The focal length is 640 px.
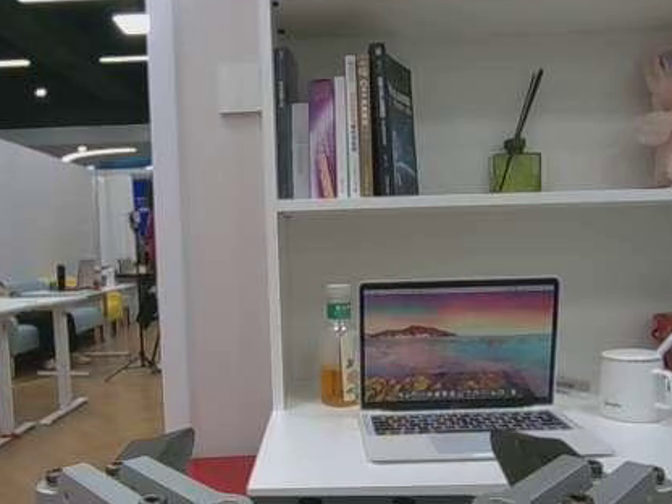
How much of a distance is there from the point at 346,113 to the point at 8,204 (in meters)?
5.71

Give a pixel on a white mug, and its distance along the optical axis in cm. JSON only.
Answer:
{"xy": [635, 382], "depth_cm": 91.5}

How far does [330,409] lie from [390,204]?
0.35m

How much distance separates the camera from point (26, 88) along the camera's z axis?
6.75 meters

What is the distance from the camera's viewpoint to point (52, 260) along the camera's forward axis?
613.1 centimetres

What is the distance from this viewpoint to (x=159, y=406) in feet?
12.66

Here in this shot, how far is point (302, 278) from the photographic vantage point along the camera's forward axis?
4.142ft

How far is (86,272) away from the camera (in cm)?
492.0

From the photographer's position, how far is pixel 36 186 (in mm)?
5403

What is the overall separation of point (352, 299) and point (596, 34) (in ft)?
2.27

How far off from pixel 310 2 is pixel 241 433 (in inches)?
32.37

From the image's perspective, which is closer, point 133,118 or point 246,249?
point 246,249

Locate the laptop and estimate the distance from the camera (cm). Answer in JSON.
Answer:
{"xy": [464, 372], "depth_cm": 96.5}

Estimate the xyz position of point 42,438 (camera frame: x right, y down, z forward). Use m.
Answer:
(-1.605, 1.022, 3.343)

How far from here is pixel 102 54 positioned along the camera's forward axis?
612.0cm

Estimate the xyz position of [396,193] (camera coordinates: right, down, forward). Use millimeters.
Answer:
(102, -98, 1091)

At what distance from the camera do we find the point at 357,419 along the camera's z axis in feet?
3.18

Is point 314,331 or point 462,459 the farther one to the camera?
point 314,331

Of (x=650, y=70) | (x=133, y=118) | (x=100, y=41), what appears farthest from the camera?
(x=133, y=118)
